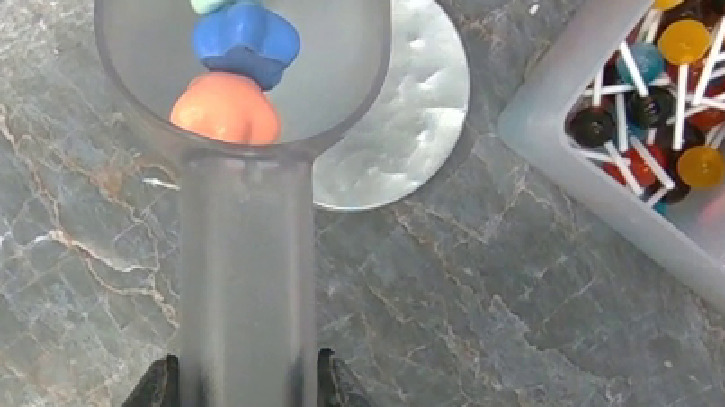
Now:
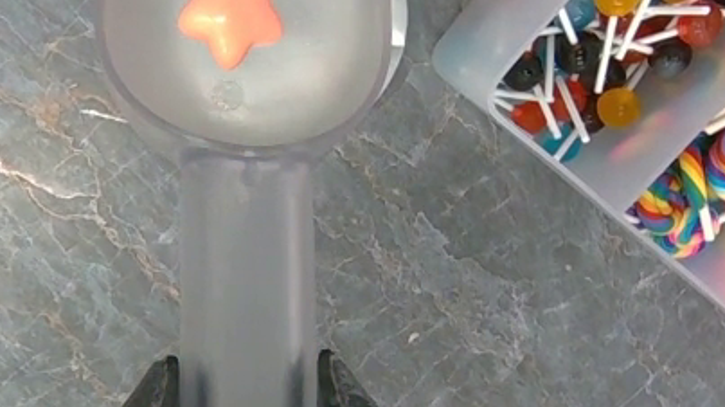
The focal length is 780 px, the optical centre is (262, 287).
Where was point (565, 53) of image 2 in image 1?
[637, 108]
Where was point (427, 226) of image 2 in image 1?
[504, 311]
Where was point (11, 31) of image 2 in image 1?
[82, 101]
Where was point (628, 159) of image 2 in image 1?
[719, 218]
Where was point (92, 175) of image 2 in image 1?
[152, 247]
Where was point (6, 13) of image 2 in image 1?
[78, 84]
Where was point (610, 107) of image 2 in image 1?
[693, 165]
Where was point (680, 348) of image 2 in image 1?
out of view
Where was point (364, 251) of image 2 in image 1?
[436, 338]
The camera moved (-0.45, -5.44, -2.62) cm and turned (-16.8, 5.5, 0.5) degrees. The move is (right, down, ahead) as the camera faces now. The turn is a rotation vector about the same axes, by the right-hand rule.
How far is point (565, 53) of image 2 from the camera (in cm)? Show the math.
Match in image 1: (637, 108)
Lens distortion: small
Corrected for the turn = (637, 108) rotated by (16.8, -5.5, -0.5) degrees = (584, -147)
Parallax in y = -147 - 53 = -200 px
Pixels from centre = -147 - 287 = -434 px
Depth = (focal length × move down - pixels from centre × move ahead) / parallax = (780 × (-5.44) - (-434) × (-2.62)) / (-200) = (-4243.2 - 1137.08) / (-200) = -5380.28 / (-200) = 26.9 cm
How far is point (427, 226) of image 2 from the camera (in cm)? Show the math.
Match in image 1: (504, 311)
Lens distortion: small
Corrected for the turn = (504, 311) rotated by (16.8, -5.5, -0.5) degrees = (430, 78)
Parallax in y = 78 - 226 = -148 px
Pixels from centre = 78 - 287 = -209 px
Depth = (focal length × move down - pixels from centre × move ahead) / parallax = (780 × (-5.44) - (-209) × (-2.62)) / (-148) = (-4243.2 - 547.58) / (-148) = -4790.78 / (-148) = 32.4 cm
